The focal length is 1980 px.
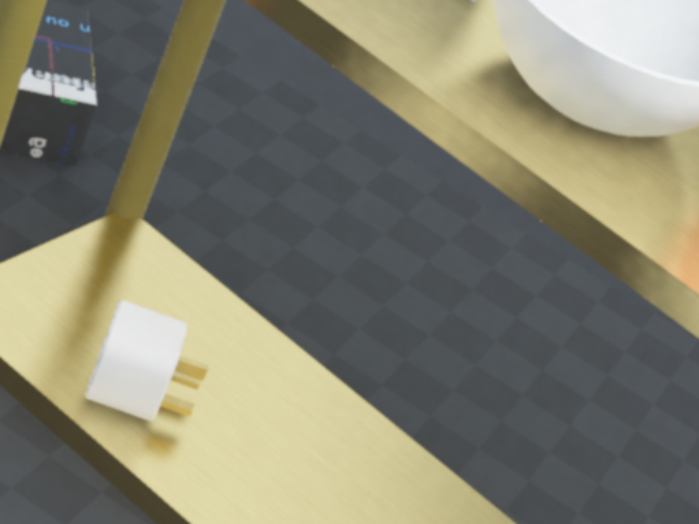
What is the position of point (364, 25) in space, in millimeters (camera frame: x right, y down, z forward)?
(6, -101, 838)

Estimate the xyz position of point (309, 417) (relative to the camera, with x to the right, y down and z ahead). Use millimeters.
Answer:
(-21, 84, 1069)

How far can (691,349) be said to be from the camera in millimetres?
1285

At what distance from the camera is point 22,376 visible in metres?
1.01

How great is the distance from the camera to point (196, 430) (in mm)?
1028

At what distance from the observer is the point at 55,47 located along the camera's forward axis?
119.9cm

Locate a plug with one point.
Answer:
(144,364)

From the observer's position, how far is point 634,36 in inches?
35.00

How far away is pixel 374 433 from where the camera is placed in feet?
3.54

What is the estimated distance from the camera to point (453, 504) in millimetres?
1057

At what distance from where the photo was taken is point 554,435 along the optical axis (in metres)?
1.16

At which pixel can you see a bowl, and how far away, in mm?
(629,22), 890 mm
